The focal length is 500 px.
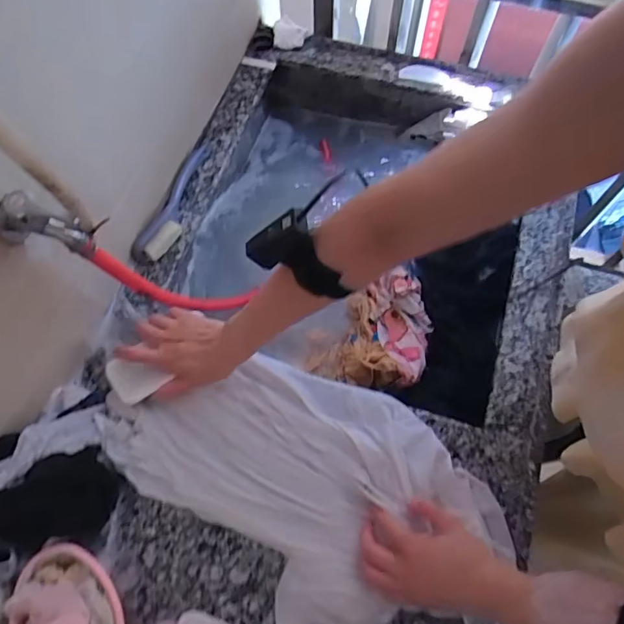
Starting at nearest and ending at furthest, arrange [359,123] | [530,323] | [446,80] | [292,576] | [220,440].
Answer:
1. [292,576]
2. [220,440]
3. [530,323]
4. [446,80]
5. [359,123]

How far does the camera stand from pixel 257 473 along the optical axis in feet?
1.989

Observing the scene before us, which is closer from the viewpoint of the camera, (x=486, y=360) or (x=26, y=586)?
(x=26, y=586)

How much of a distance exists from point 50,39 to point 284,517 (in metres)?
0.954

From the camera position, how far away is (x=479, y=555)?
0.491m

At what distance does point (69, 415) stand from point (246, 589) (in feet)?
0.932

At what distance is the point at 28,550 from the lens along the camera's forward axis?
515 millimetres

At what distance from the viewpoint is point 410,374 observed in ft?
2.436

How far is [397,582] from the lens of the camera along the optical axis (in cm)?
49.9

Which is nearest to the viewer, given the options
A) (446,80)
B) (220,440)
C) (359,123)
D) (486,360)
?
(220,440)

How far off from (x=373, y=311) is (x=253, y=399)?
266 mm

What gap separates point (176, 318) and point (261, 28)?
606mm

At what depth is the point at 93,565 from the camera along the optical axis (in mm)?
522

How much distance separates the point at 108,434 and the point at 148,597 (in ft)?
0.620

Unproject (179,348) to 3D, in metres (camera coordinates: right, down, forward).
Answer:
(-0.161, 0.044, 0.610)

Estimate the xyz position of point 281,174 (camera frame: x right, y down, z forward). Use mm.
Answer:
(-58, -263, 963)

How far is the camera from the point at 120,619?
0.506 m

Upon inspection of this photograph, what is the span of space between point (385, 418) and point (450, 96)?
0.585 metres

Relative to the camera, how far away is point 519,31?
0.840 metres

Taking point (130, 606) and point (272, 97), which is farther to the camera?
point (272, 97)

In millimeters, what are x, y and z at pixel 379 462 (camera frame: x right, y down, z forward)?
(81, 182, 607)

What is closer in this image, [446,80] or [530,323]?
[530,323]

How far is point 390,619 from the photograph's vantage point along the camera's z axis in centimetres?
54.4
